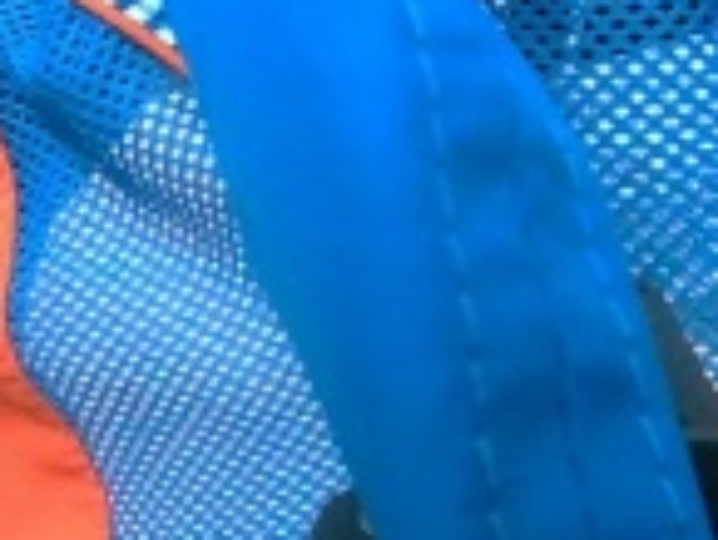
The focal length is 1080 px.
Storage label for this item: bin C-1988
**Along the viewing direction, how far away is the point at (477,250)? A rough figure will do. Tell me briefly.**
About 0.06 meters from the camera.

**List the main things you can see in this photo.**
blue mesh, blue stitched fabric, orange material

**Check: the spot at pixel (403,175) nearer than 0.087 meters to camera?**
Yes

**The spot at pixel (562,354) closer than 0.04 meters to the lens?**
No

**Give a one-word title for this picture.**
Textile

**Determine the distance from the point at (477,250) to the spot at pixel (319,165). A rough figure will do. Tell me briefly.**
Just about 0.01 meters.

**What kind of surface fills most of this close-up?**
fabric, partly mesh

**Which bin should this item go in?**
bin C-1988

